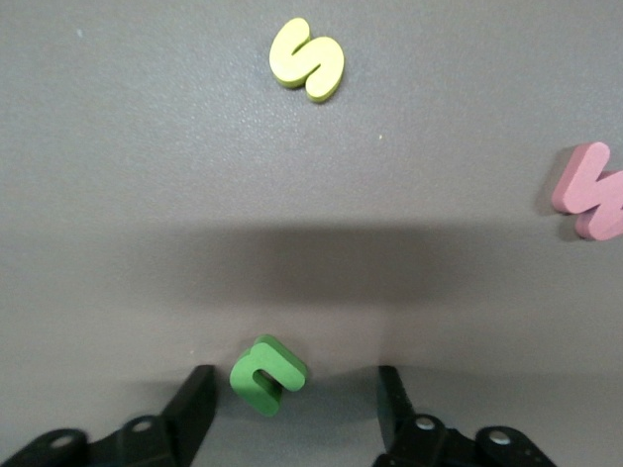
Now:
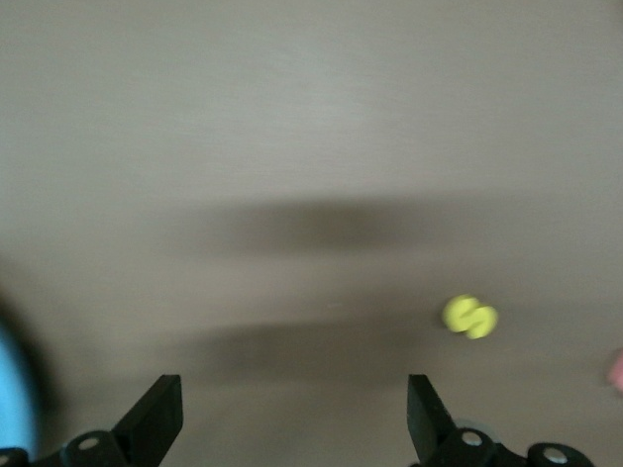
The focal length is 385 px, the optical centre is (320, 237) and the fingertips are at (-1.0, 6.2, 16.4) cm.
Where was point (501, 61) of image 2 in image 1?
out of view
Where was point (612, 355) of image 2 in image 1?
[558, 158]
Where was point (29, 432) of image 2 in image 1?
out of view
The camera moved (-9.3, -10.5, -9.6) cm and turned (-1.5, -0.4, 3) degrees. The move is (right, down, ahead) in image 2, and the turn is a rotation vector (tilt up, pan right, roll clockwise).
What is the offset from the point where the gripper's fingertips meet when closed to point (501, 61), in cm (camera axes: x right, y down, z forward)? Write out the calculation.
Same point in image 1: out of view, so can't triangulate
Depth: about 19.8 cm
Right of the camera: about 9.5 cm
Down from the camera: about -9.2 cm
Offset = (right, down, depth) - fingertips = (9.5, -9.2, 19.8) - (-1.0, 6.2, 16.4) = (10.5, -15.4, 3.4) cm
If I closed now, would that point be between the fingertips? no
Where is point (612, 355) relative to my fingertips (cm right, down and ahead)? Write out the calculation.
Same point in image 1: (558, 158)
Lens distortion: small
Without the rotation = (558, 158) rotated by (1.5, 0.4, -3) degrees = (558, 134)
Shift in y = 134 - 355 = -221 px
Pixels from centre = 134 - 237 = -103 px
Depth = (focal length * move down - pixels from centre * move ahead) / shift = (385 * (-10.5) - (-103) * (-9.6)) / (-221) = (-4042.5 - 988.8) / (-221) = -5031.3 / (-221) = 22.8 cm
Right of the camera: about 17.5 cm
Down from the camera: about 7.1 cm
Offset = (right, down, depth) - fingertips = (17.5, 7.1, 22.8) - (-1.0, 6.2, 16.4) = (18.5, 0.9, 6.4) cm
If I closed now, would that point be between the fingertips? no
